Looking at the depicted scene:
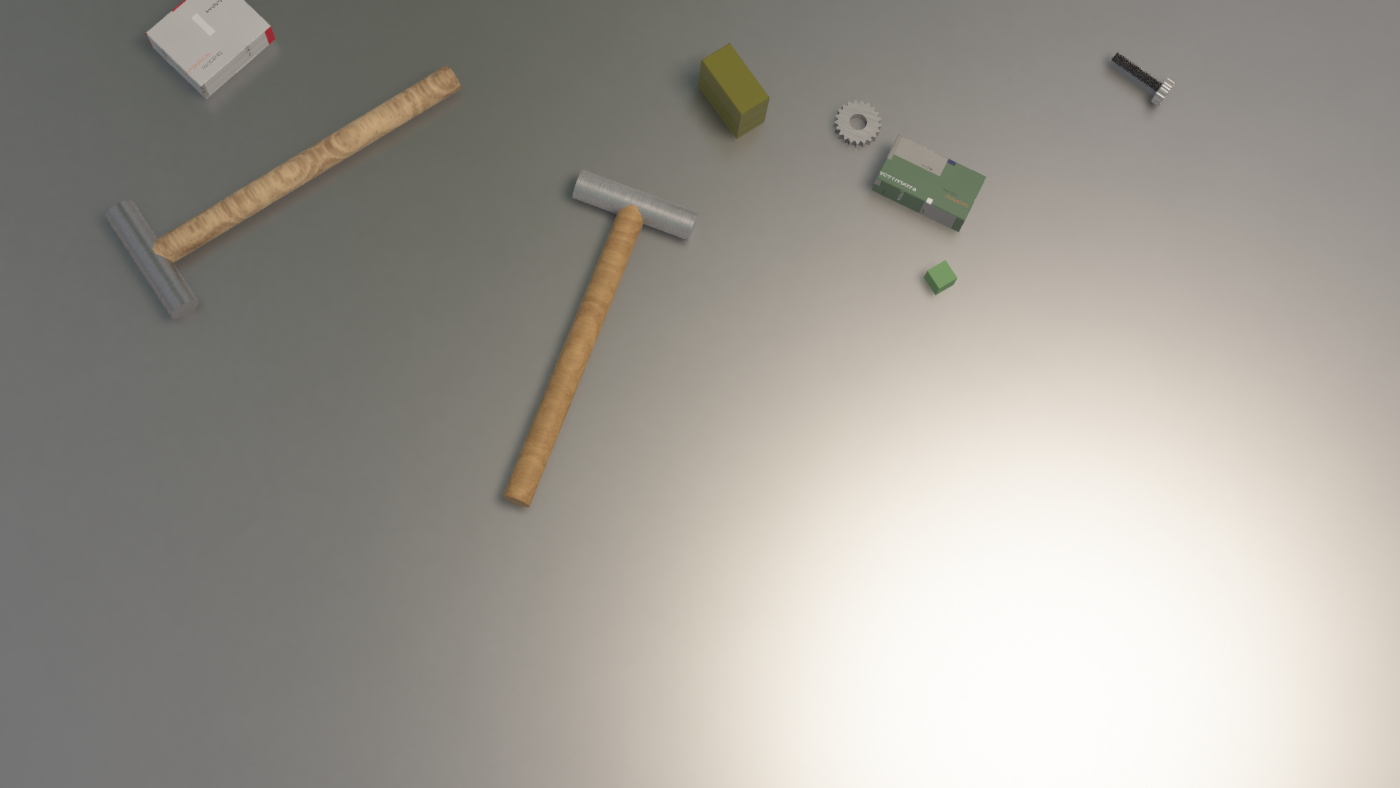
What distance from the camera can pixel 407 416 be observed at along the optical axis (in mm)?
1734

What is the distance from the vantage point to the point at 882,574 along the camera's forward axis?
172.1 cm

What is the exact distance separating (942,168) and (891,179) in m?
0.047

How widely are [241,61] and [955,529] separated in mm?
760

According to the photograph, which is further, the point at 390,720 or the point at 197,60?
the point at 197,60

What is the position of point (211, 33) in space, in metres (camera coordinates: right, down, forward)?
(-0.435, -0.321, 1.784)

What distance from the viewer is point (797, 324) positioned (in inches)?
69.87

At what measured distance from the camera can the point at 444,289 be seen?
176.5 centimetres

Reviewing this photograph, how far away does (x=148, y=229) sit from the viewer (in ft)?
5.721

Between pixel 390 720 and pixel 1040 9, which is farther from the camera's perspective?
pixel 1040 9

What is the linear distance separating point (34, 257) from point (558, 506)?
20.07 inches

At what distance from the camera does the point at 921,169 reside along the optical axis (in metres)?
1.785

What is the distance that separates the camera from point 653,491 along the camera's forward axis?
68.06 inches

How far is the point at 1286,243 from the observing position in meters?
1.820

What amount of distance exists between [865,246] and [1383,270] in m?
0.473

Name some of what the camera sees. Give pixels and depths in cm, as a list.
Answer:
- hammer [263,192]: 175.4 cm

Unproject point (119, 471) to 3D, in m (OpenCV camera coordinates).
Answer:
(-0.495, 0.066, 1.708)
